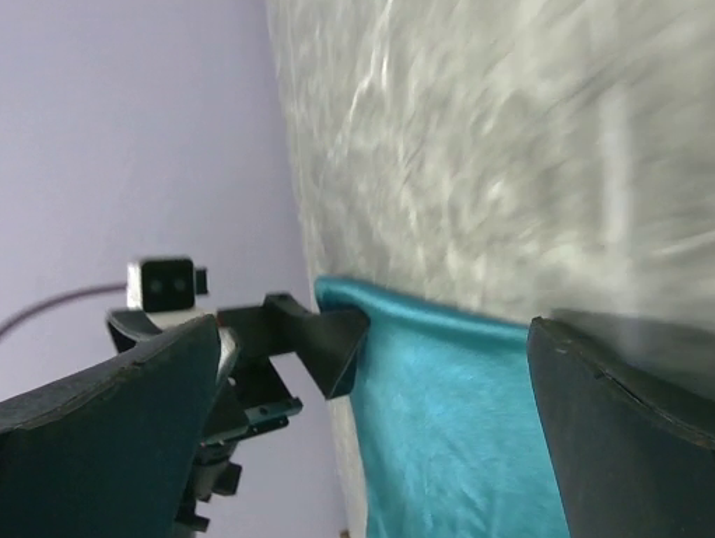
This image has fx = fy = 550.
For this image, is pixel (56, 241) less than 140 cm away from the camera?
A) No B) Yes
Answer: B
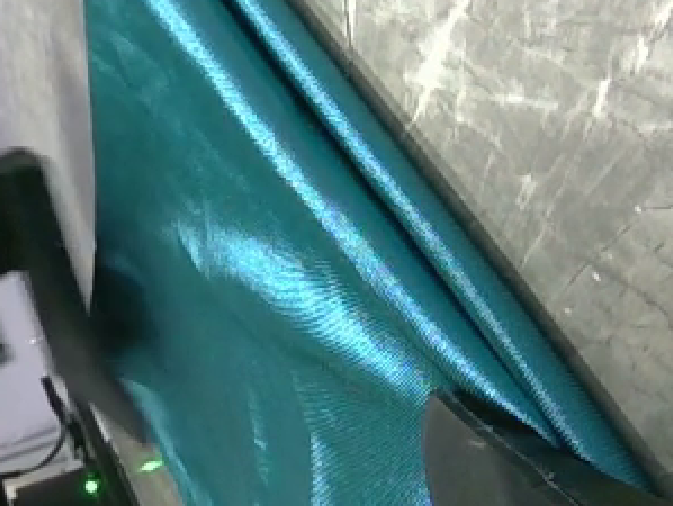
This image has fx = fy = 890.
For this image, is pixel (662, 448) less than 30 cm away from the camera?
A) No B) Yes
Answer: B
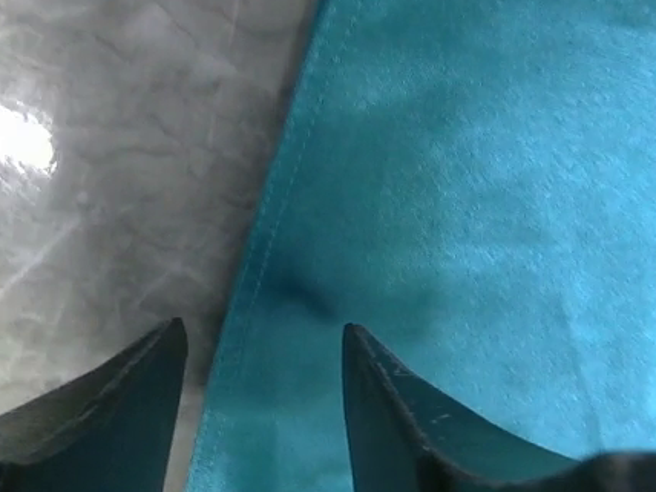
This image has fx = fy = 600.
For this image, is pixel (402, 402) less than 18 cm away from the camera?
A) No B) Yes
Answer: B
